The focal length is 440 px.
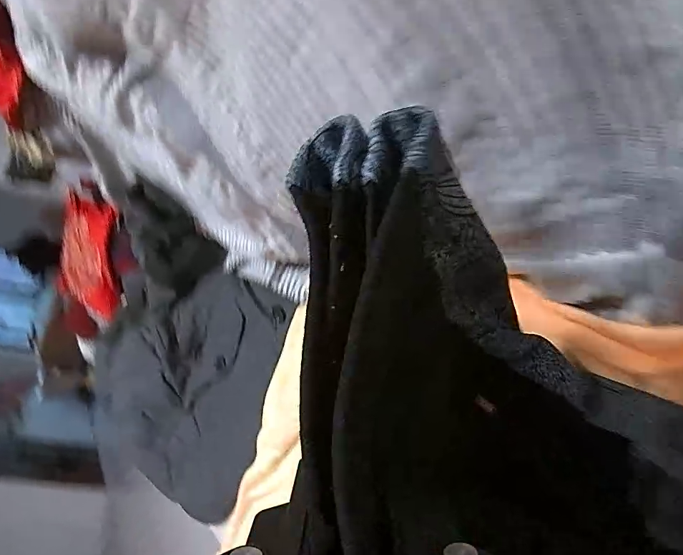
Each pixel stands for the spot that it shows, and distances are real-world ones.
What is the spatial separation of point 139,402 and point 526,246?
75.9 centimetres

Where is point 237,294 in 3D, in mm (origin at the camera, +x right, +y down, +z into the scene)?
(-154, 22, 642)

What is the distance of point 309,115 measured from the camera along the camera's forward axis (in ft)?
0.912

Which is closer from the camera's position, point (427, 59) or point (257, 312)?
point (427, 59)

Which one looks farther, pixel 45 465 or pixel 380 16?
pixel 45 465

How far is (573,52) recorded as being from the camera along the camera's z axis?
0.448 ft

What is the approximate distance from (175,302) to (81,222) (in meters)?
0.717

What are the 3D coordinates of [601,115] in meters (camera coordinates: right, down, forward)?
(0.104, -0.071, 0.149)

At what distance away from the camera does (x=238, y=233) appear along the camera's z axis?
0.576 metres

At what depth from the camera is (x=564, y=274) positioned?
254 millimetres

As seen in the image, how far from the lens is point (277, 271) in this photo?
22.30 inches

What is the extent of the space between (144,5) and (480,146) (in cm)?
26.7

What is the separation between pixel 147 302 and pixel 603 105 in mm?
855

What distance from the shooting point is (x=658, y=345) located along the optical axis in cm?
19.2

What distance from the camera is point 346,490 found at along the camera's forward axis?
8.0cm

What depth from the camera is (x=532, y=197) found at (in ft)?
0.724

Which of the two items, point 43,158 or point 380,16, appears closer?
point 380,16

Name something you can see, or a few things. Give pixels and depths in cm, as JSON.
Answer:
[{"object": "crumpled grey garment", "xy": [173, 403], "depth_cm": 69.2}]
